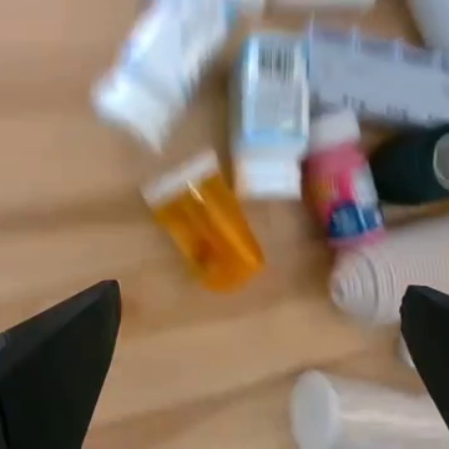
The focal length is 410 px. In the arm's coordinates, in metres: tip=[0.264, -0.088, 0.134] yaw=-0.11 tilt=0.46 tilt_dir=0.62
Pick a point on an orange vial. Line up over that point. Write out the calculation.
Orange vial: pixel (201, 233)
Spot straight below the gripper: (160, 250)
Error right in the image ~ 0.016 m
Error up in the image ~ 0.011 m
Image right, in the arm's axes = (cos(yaw), sin(yaw)) = (cos(-0.11), sin(-0.11)) = (0.994, -0.110)
Image up, in the arm's axes = (-sin(yaw), cos(yaw)) = (0.110, 0.994)
Move = error right * image right + error up * image up = 0.016 * (0.994, -0.110) + 0.011 * (0.110, 0.994) = (0.017, 0.009) m
Goal = tip + move = (0.264, -0.088) + (0.017, 0.009) = (0.281, -0.079) m
Length of the move = sqrt(0.017**2 + 0.009**2) = 0.019 m
Lined up already (within 0.02 m)? 0.019 < 0.02, so yes
